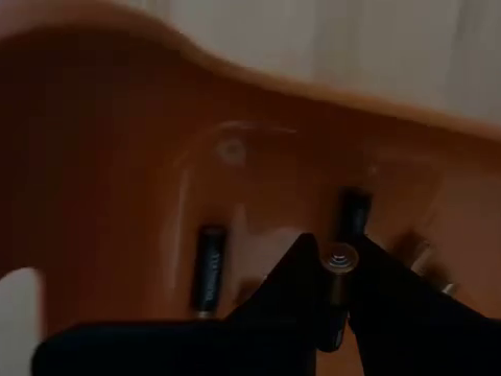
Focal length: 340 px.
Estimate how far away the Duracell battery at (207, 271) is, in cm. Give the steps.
Actual span: about 1.0 cm
Edge pixels: (194, 270), (221, 273)
Apparent span = sqrt((221 - 194)^2 + (273 - 270)^2) = 27 px
Distance = focal length * actual span / apparent span = 340 * 1.0 / 27 = 12.6 cm
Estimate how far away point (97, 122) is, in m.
0.114
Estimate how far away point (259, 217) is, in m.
0.128
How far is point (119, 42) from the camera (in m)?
0.107
